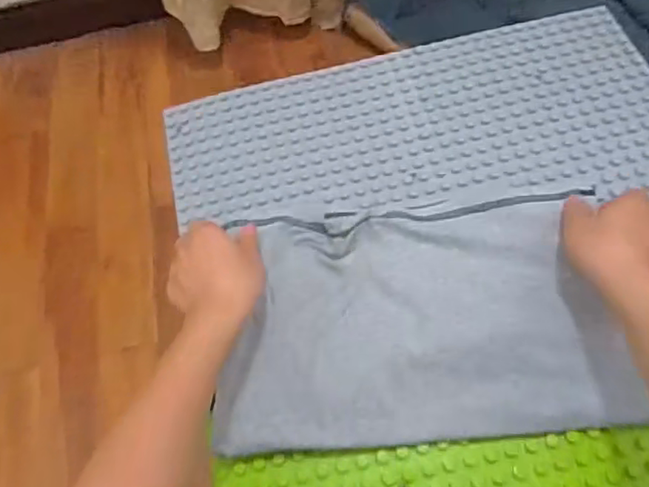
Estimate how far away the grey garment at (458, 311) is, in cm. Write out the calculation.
Endpoints: (212, 416), (642, 384)
Actual size ≈ 35.9 cm
Apparent size = √((642 − 212)² + (416 − 384)²) = 431 px
Focal length ≈ 590 px
Depth = focal length × actual size / apparent size = 590 × 35.9 / 431 = 49.1 cm
